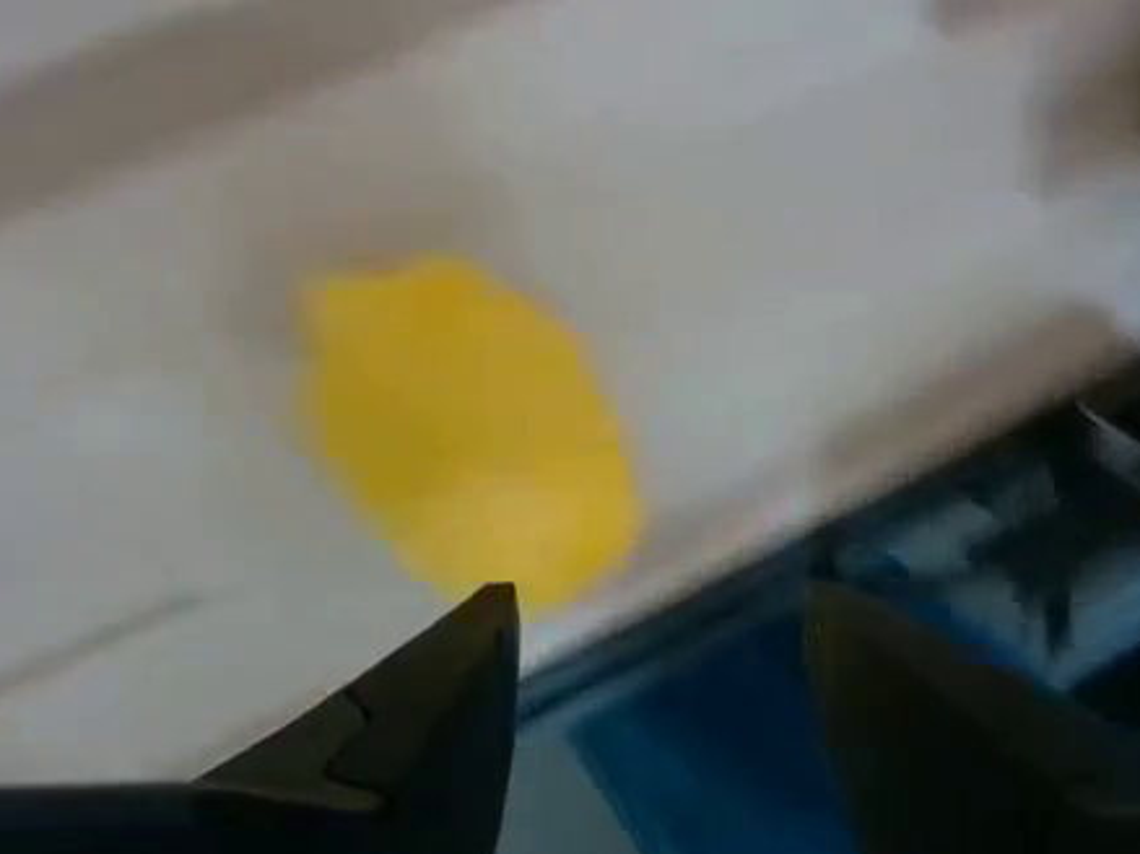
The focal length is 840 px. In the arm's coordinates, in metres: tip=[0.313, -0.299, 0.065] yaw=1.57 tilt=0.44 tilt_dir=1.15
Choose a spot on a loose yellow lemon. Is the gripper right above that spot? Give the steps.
Loose yellow lemon: at (466, 427)
Where the gripper would land: (578, 516)
Error right in the image ≈ -0.016 m
Error up in the image ≈ 0.018 m
Image right, in the arm's axes = (cos(yaw), sin(yaw)) = (cos(1.57), sin(1.57)) = (0.001, 1.000)
Image up, in the arm's axes = (-sin(yaw), cos(yaw)) = (-1.000, 0.001)
Move = error right × image right + error up × image up = -0.016 × (0.001, 1.000) + 0.018 × (-1.000, 0.001) = (-0.018, -0.016) m
Goal = tip + move = (0.313, -0.299) + (-0.018, -0.016) = (0.295, -0.315) m
Distance to move = √((-0.018)² + (-0.016)²) = 0.024 m
Lined up (within 0.02 m)? 0.024 ≥ 0.02, so no
